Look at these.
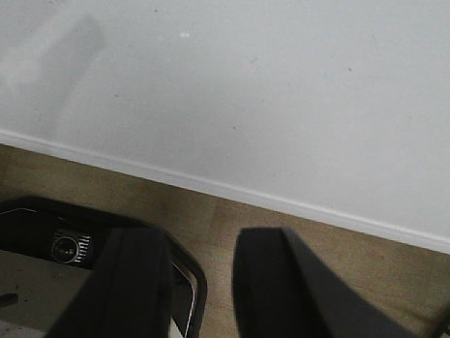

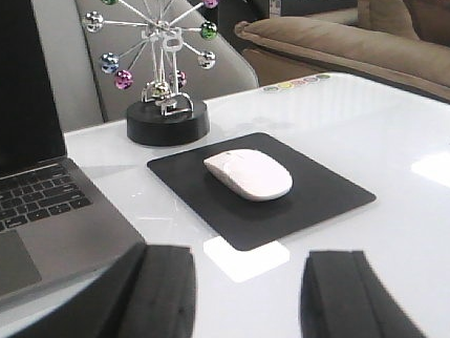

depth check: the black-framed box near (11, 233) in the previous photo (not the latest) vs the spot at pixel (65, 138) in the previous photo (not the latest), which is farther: black-framed box near (11, 233) in the previous photo (not the latest)
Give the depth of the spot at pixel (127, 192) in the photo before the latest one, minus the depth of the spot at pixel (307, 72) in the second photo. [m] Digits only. -0.379
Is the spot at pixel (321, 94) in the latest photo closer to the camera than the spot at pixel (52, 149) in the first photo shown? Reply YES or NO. NO.
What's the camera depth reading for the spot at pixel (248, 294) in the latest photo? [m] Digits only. 0.389
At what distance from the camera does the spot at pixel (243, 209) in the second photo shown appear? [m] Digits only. 0.492
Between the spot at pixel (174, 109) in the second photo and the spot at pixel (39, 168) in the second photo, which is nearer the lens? spot at pixel (39, 168) in the second photo
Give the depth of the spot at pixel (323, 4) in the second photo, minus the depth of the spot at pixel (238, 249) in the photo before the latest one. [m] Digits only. 1.777
